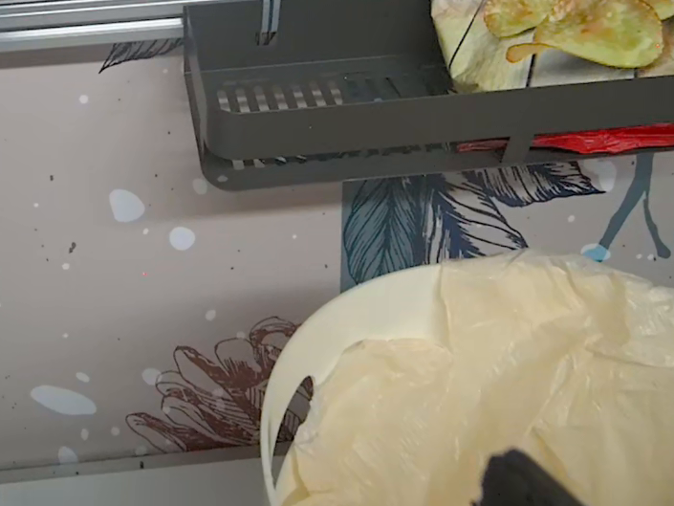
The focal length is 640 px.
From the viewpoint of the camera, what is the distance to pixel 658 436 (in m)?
0.409

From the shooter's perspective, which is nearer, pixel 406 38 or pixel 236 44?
pixel 236 44

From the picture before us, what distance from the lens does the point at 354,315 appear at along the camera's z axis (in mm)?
371

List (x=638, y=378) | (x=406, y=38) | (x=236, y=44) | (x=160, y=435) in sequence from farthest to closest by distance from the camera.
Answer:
(x=160, y=435), (x=406, y=38), (x=236, y=44), (x=638, y=378)

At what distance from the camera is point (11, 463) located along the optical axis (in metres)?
0.639

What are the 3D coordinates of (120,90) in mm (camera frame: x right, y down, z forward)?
(-178, -125, 508)

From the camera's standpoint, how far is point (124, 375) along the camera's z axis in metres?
0.636

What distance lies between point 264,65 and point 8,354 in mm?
358

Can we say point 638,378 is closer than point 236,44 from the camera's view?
Yes

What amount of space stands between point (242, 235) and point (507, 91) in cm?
28.0

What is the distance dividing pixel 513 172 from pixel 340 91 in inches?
9.49

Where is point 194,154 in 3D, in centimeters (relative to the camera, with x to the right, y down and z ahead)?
(-12.5, -8.0, 55.7)

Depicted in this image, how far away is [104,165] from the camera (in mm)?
534

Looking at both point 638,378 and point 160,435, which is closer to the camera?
point 638,378

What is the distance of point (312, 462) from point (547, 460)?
5.78 inches

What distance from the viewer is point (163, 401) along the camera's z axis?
26.07 inches

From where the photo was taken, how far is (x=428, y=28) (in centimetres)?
50.3

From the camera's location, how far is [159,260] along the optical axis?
0.594m

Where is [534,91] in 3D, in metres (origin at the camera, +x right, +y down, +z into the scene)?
(0.112, -0.093, 0.422)

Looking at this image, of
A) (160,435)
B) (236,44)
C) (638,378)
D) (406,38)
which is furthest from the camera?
(160,435)

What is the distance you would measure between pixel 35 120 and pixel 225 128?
22.0 centimetres

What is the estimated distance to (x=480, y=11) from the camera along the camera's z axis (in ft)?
1.554
